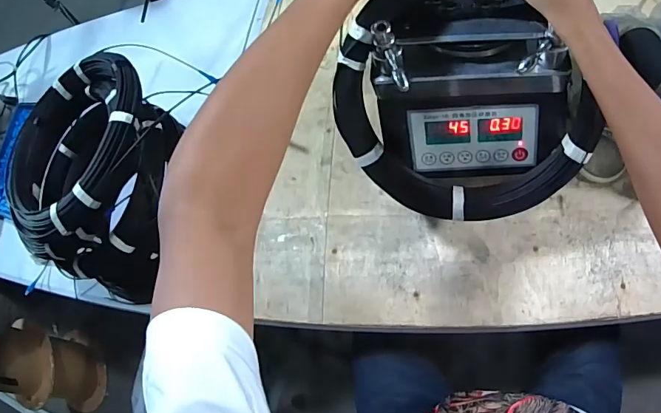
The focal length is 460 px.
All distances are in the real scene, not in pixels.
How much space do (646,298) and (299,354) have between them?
1081mm

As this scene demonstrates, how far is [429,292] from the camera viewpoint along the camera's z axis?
0.614 m

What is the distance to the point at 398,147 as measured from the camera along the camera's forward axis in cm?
53.8

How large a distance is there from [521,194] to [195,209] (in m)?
0.368

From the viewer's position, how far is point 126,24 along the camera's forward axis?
107.6cm

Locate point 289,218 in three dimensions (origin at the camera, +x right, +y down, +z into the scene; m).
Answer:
(-0.064, 0.019, 0.711)

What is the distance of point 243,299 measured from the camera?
0.280 meters

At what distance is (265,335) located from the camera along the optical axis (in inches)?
53.33

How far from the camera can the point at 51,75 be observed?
3.713 feet

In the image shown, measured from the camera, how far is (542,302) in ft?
1.847

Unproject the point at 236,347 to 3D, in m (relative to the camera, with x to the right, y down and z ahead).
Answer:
(-0.055, 0.079, 0.245)

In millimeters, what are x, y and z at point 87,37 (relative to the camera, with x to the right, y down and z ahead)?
(-732, -449, 1114)

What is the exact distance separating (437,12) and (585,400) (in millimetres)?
575

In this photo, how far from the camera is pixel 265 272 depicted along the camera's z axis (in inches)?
27.46

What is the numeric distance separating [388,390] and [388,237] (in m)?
0.244

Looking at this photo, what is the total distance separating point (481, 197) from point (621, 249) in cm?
24.2

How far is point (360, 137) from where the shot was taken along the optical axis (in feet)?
1.673
